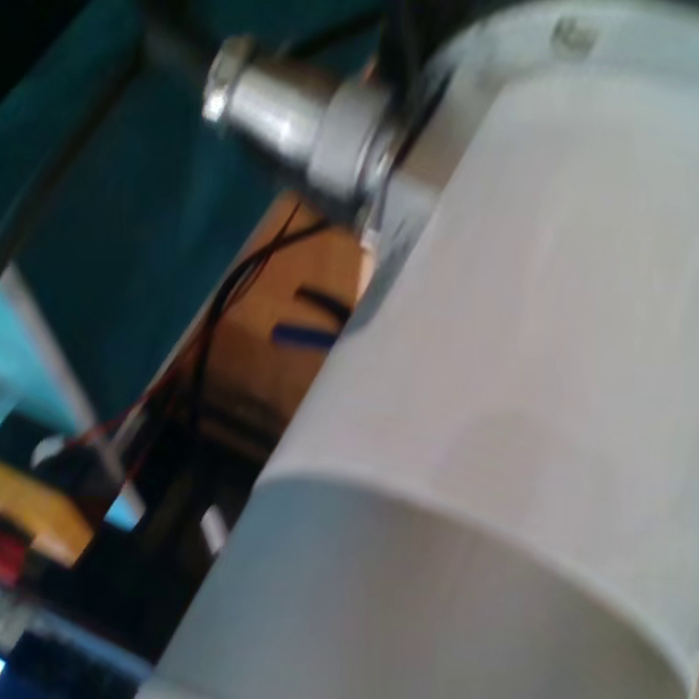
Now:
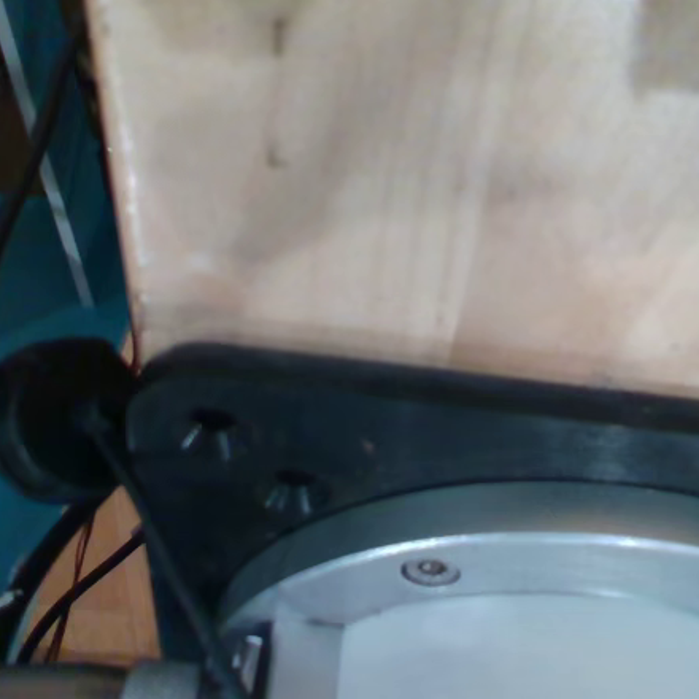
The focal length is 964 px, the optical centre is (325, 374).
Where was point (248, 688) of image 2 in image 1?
[422, 108]
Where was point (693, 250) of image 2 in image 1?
out of view
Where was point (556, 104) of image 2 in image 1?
out of view
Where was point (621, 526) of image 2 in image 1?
out of view
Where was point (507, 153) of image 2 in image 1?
out of view
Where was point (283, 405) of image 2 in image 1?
out of view
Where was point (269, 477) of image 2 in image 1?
out of view
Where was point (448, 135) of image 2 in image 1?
out of view
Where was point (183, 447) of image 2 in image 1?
out of view
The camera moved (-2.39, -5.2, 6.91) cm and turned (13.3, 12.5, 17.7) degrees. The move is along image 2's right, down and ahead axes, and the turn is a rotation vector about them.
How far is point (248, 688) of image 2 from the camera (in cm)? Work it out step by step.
Same point in image 1: (422, 108)
Lens distortion: small
With the camera's turn undone = (422, 108) rotated by (-13.3, -12.5, -17.7) degrees = (164, 350)
Parallax in y = 350 - 688 = -338 px
Pixels from centre = 350 - 374 = -24 px
Depth = (focal length * move down - pixels from centre * move ahead) / parallax = (964 * (-5.2) - (-24) * 6.91) / (-338) = (-5012.8 - (-165.84)) / (-338) = -4846.96 / (-338) = 14.3 cm
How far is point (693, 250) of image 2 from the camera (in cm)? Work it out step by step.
Same point in image 1: out of view, so can't triangulate
Depth by eye: about 10.7 cm
